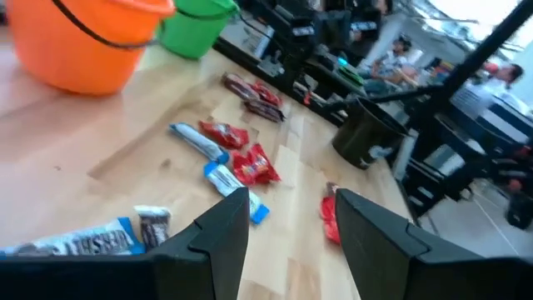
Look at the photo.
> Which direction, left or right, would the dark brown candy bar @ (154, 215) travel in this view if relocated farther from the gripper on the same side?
Left
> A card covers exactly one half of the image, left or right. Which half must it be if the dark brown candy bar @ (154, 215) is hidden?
Left
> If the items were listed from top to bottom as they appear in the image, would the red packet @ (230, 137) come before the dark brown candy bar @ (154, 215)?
Yes
